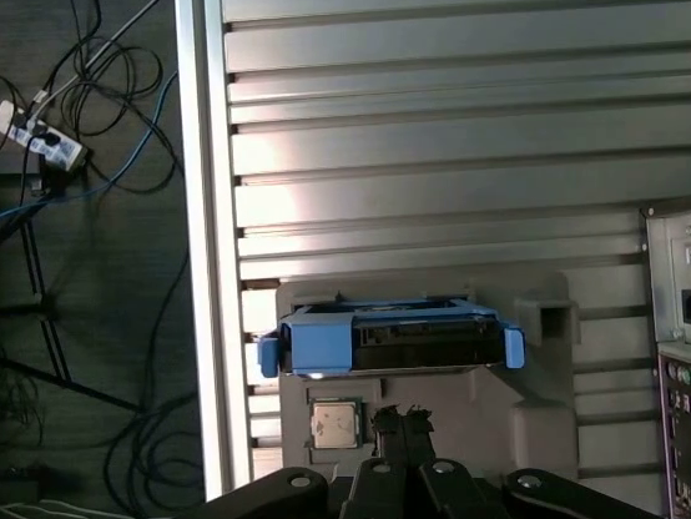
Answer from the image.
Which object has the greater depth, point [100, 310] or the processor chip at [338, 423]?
Point [100, 310] is further.
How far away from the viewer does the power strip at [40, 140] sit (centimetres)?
Depth: 120.0 centimetres.
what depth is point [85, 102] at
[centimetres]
124.1 centimetres or so.
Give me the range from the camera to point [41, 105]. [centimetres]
Roughly 123.2 centimetres from the viewpoint.
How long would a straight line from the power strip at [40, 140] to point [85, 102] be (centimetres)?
Close to 14.0 centimetres.
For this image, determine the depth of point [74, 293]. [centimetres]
Looks like 123.5 centimetres.
